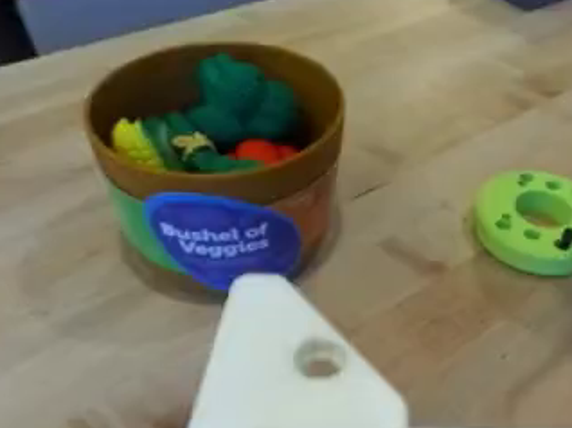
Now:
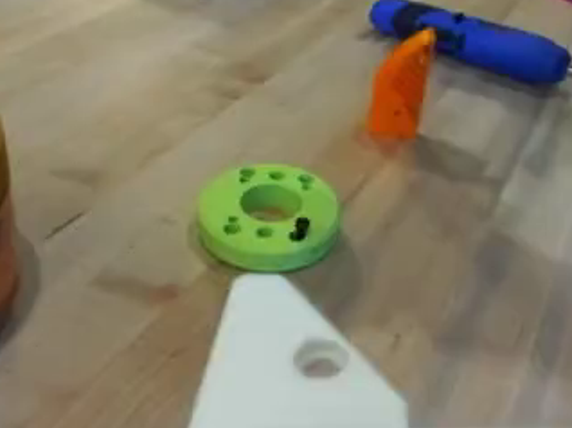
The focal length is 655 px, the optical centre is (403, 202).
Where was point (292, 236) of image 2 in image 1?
[557, 244]
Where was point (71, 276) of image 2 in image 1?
[364, 234]
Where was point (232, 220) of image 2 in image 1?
[505, 217]
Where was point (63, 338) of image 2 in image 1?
[350, 284]
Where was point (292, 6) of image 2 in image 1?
out of view
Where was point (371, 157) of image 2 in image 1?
out of view
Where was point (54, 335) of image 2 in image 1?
[344, 279]
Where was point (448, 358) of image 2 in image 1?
out of view
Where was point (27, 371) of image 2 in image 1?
[320, 302]
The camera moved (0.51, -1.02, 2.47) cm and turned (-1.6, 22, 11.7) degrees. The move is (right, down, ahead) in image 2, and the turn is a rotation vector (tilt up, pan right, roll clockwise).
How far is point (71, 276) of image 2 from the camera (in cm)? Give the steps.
Match in image 1: (364, 234)
Lens distortion: small
Without the rotation = (364, 234) rotated by (1.6, -22, -11.7) degrees = (101, 254)
Shift in x = 101 - 71 = 30 px
Pixels from centre = 101 - 403 = -302 px
Depth = (focal length · move right - pixels from centre · move ahead) / shift = (655 · 0.51 - (-302) · 2.47) / 30 = (334.05 - (-745.94)) / 30 = 1079.99 / 30 = 36.0 cm
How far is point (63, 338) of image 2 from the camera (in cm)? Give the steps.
Match in image 1: (350, 284)
Lens distortion: small
Without the rotation = (350, 284) rotated by (1.6, -22, -11.7) degrees = (96, 311)
Shift in x = 96 - 63 = 33 px
Pixels from centre = 96 - 403 = -307 px
Depth = (focal length · move right - pixels from centre · move ahead) / shift = (655 · 0.51 - (-307) · 2.47) / 33 = (334.05 - (-758.29)) / 33 = 1092.34 / 33 = 33.1 cm
